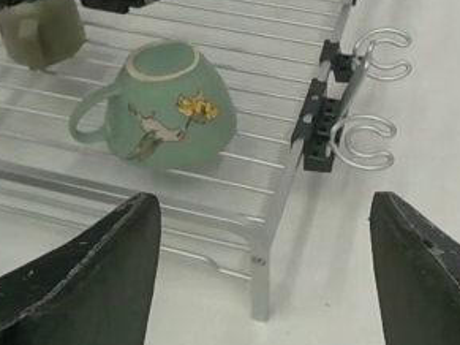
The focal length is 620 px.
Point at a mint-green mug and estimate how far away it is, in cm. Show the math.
Pixel: (158, 103)
Edges: (121, 158), (216, 69)
Apparent size = √((216 − 121)² + (158 − 69)²) = 130 px
True size ≈ 8.8 cm
Depth = focal length × true size / apparent size = 620 × 8.8 / 130 = 42.0 cm
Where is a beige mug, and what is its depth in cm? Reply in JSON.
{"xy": [40, 29], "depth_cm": 47.7}
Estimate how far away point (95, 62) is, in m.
0.572
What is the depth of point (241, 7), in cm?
64.0
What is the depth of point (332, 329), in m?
0.391
